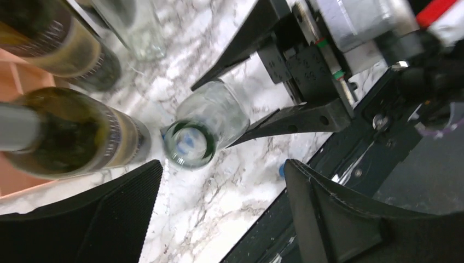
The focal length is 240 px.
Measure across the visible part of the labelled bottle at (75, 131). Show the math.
Real size ≈ 6.6 cm
Edge pixels: (75, 91), (75, 175)
Apparent size = 175 − 91 = 84 px
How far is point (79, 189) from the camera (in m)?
0.352
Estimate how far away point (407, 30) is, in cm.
9.9
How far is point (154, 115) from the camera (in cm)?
37.4
